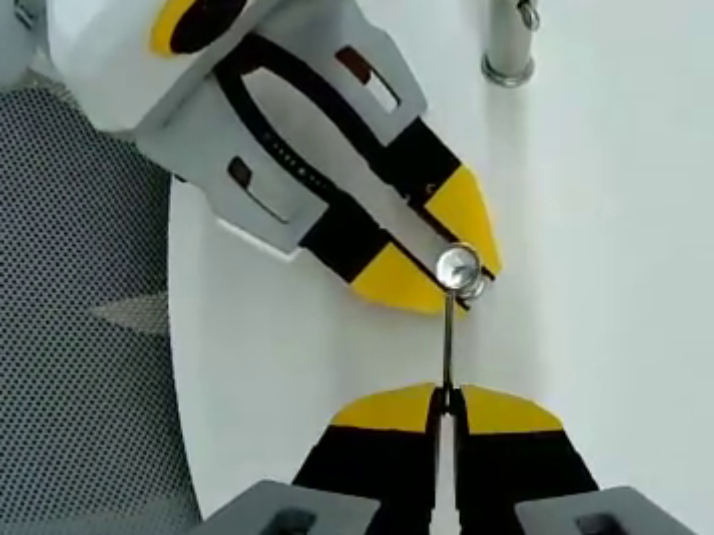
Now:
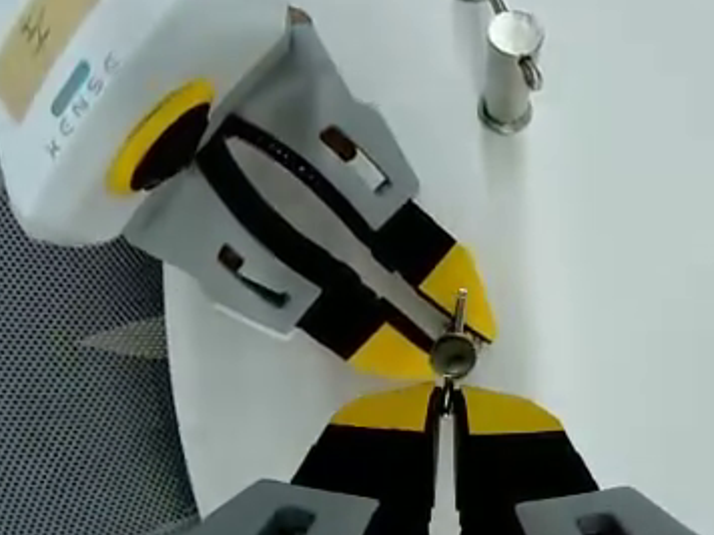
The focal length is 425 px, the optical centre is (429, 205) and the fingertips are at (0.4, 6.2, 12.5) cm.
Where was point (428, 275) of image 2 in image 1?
[433, 195]
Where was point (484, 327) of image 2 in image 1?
[487, 259]
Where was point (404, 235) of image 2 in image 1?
[411, 153]
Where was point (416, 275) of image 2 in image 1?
[421, 194]
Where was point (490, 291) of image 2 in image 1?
[493, 221]
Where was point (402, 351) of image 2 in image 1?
[405, 275]
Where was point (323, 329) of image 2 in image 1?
[327, 250]
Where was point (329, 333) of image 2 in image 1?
[333, 254]
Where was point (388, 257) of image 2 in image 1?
[394, 176]
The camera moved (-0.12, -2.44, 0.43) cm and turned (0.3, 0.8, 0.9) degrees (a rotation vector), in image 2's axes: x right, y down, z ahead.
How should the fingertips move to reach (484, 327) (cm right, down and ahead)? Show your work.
In image 1: (487, 259)
Lens distortion: small
Without the rotation = (487, 259) rotated by (-0.3, -0.8, -0.9) degrees = (482, 260)
Parallax in y = 260 − 327 = -67 px
Pixels from centre = 260 − 205 = 55 px
Depth = (focal length × move down − pixels from centre × move ahead) / parallax = (425 × (-2.44) − 55 × 0.43) / (-67) = (-1037 − 23.65) / (-67) = -1060.65 / (-67) = 15.8 cm
Right of the camera ≈ 2.1 cm
Down from the camera ≈ 4.7 cm
Offset = (right, down, depth) − fingertips = (2.1, 4.7, 15.8) − (0.4, 6.2, 12.5) = (1.7, -1.5, 3.3) cm
Is that point where the fingertips would close? no
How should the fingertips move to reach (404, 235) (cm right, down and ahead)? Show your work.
In image 1: (411, 153)
Lens distortion: small
Without the rotation = (411, 153) rotated by (-0.3, -0.8, -0.9) degrees = (404, 156)
Parallax in y = 156 − 235 = -79 px
Pixels from centre = 156 − 205 = -49 px
Depth = (focal length × move down − pixels from centre × move ahead) / parallax = (425 × (-2.44) − (-49) × 0.43) / (-79) = (-1037 − (-21.07)) / (-79) = -1015.93 / (-79) = 12.9 cm
Right of the camera = (x − centre x) × depth / focal length = (404 − 429) × 12.9 / 425 = -0.8 cm
Down from the camera = (y − centre y) × depth / focal length = (235 − 205) × 12.9 / 425 = 0.9 cm
Offset = (right, down, depth) − fingertips = (-0.8, 0.9, 12.9) − (0.4, 6.2, 12.5) = (-1.2, -5.3, 0.4) cm
Is that point where the fingertips would close? no
